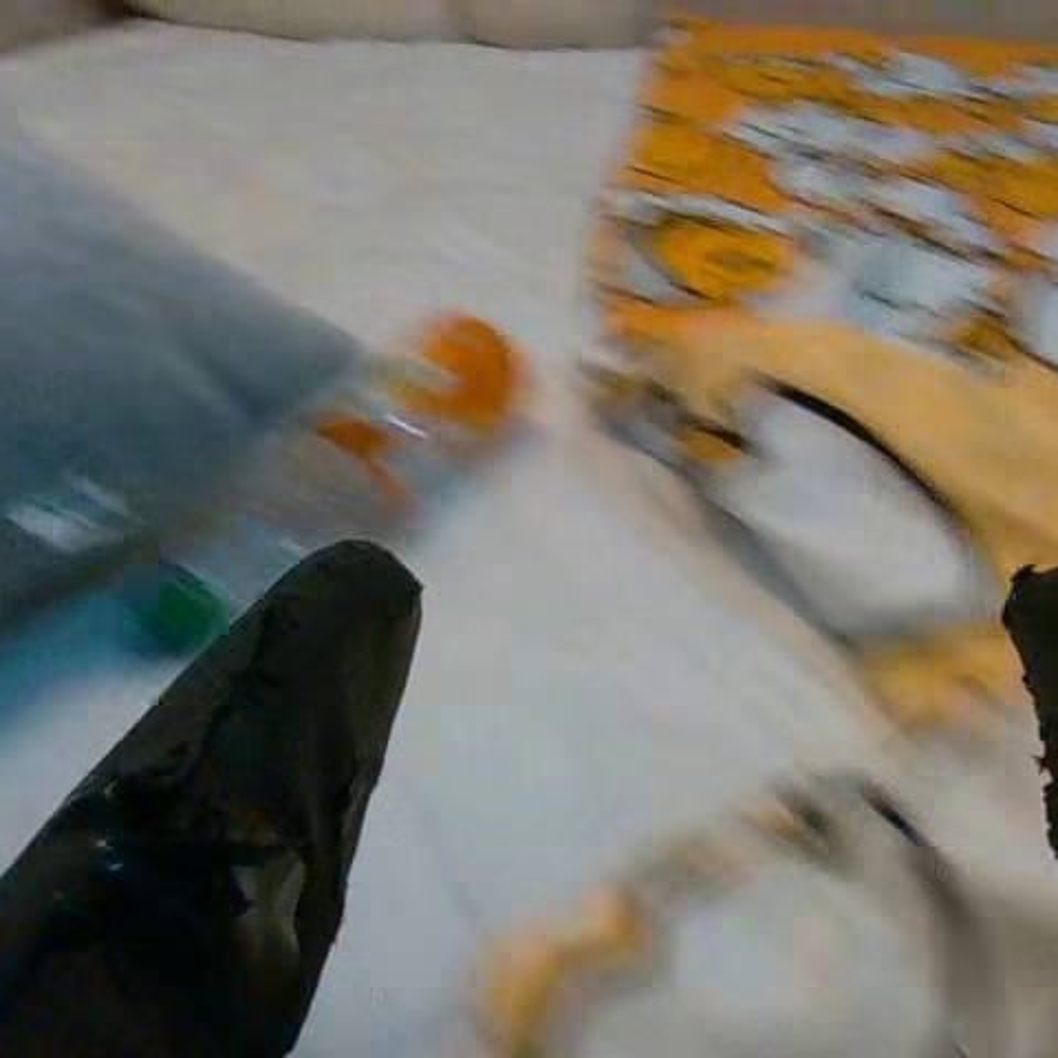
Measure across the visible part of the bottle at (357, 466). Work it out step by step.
True size ≈ 17.1 cm
Opposite edges: (147, 630), (509, 349)
Size in pixels = sqrt((509 - 147)^2 + (630 - 349)^2) = 458 px
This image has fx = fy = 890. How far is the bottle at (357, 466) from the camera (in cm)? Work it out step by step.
Distance = focal length * true size / size in pixels = 890 * 17.1 / 458 = 33.2 cm
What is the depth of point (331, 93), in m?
0.878
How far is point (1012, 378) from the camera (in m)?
0.333
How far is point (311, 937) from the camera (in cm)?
7.0
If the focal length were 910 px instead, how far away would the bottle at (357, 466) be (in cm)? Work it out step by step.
Distance = focal length * true size / size in pixels = 910 * 17.1 / 458 = 34.0 cm
